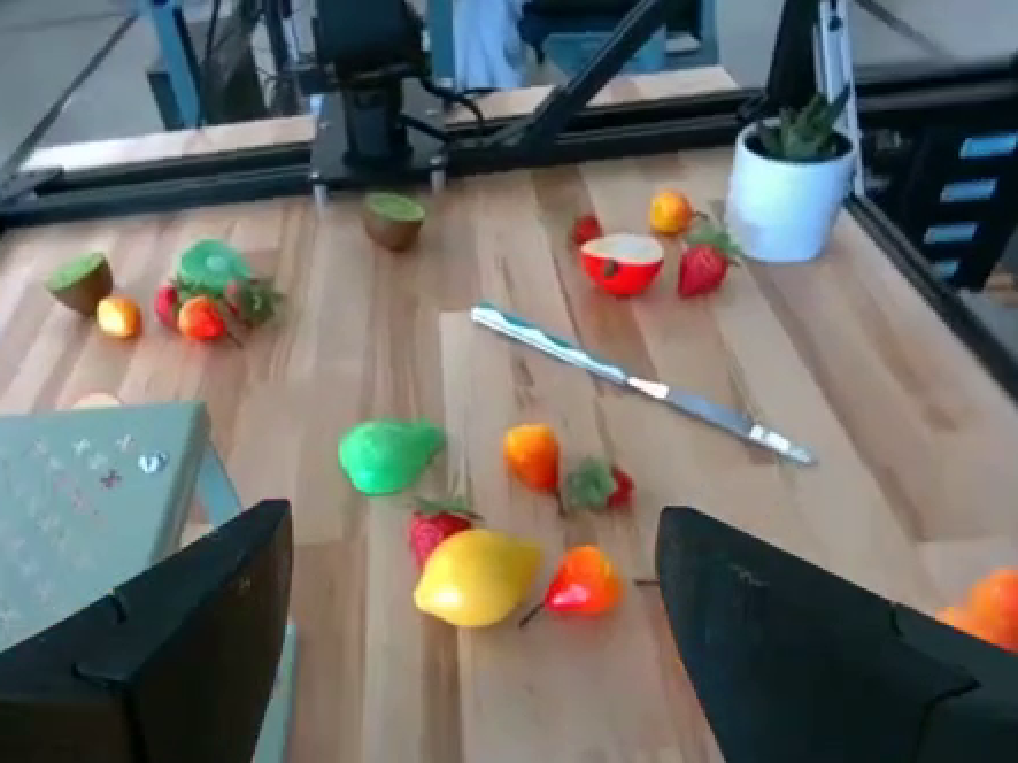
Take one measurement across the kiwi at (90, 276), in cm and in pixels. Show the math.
Real span ≈ 4.5 cm
Edge pixels: (64, 302), (107, 260)
Span in pixels = √((107 - 64)² + (302 - 260)²) = 60 px
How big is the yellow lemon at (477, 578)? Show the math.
Real span ≈ 4.6 cm
Edge pixels: (429, 562), (525, 594)
Span in pixels = √((525 - 429)² + (594 - 562)²) = 101 px
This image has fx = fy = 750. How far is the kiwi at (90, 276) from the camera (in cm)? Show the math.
Distance = focal length · real span / span in pixels = 750 · 4.5 / 60 = 56.2 cm
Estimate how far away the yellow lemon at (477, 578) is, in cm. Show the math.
Distance = focal length · real span / span in pixels = 750 · 4.6 / 101 = 34.2 cm
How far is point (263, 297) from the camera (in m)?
0.543
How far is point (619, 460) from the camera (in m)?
0.414
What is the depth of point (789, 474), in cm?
39.3
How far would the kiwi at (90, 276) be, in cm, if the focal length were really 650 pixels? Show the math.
Distance = focal length · real span / span in pixels = 650 · 4.5 / 60 = 48.8 cm
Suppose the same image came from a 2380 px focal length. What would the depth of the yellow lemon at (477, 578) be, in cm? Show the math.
Distance = focal length · real span / span in pixels = 2380 · 4.6 / 101 = 108.4 cm
